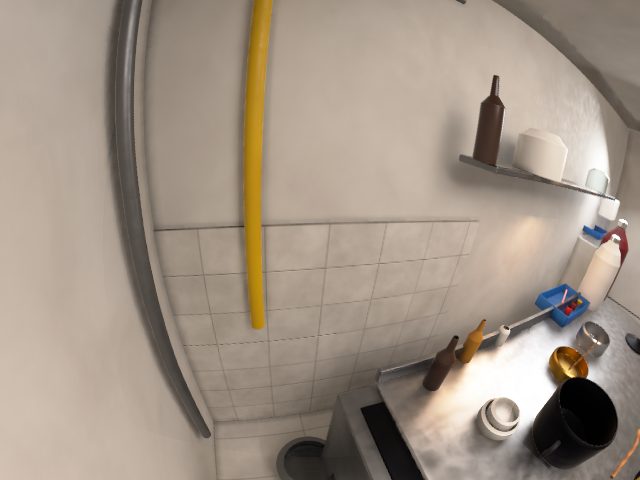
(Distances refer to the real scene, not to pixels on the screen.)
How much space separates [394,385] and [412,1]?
154.2 centimetres

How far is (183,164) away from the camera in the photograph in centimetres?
83.3

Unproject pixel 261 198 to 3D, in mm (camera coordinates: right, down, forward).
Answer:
(-208, -148, 962)

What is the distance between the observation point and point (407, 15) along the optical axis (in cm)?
76.7

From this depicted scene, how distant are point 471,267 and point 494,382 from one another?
0.683 m

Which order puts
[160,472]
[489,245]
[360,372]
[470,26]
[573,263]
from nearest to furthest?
1. [160,472]
2. [470,26]
3. [489,245]
4. [360,372]
5. [573,263]

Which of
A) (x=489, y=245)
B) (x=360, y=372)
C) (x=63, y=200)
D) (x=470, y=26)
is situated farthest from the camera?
(x=360, y=372)

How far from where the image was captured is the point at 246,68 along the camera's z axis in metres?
0.750

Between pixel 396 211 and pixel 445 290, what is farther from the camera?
pixel 445 290

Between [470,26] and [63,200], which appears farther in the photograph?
[470,26]

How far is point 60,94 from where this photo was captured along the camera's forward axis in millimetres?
282

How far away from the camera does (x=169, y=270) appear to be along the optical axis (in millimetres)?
968

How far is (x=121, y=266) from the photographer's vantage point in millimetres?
604

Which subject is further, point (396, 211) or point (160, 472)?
point (396, 211)

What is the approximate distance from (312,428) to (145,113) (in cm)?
193.9

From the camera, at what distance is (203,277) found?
3.347 feet

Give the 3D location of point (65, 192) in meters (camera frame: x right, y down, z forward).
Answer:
(-0.468, -0.087, 0.350)

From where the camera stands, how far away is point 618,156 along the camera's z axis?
158.9cm

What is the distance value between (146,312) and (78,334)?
1.196ft

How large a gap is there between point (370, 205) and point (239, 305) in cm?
68.7

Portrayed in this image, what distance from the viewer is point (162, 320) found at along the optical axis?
0.746 meters

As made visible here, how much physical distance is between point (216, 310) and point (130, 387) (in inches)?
22.83

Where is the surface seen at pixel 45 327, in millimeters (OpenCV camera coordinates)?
(-435, 139, 266)
